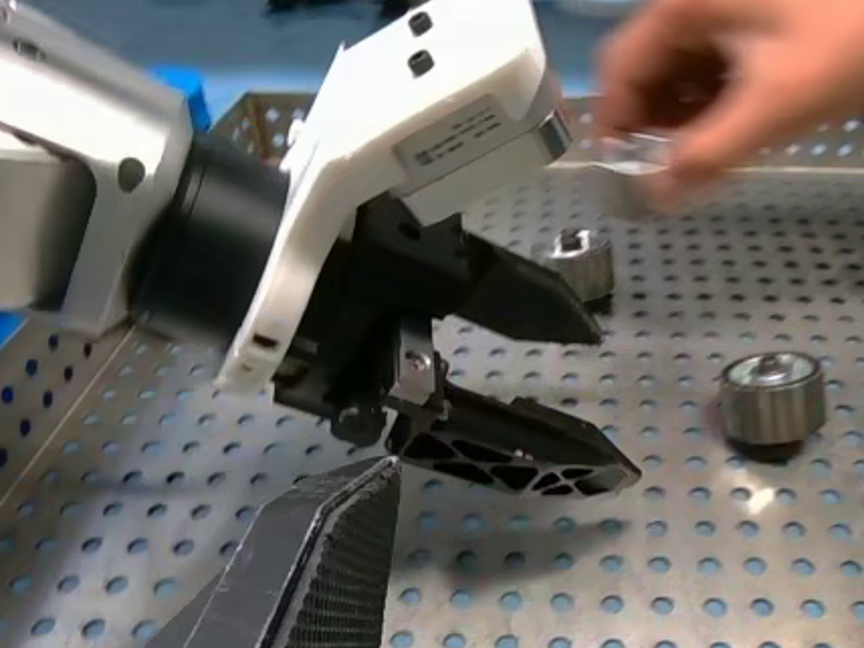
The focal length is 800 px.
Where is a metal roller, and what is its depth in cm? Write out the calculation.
Pixel: (772, 392)
Edges: (721, 398), (824, 398)
Size in pixels = 824 - 721 = 103 px
Actual size ≈ 3.4 cm
Depth = focal length · actual size / size in pixels = 800 · 3.4 / 103 = 26.4 cm
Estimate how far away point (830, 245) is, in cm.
38.5
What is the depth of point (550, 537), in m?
0.25
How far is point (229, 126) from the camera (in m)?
0.42
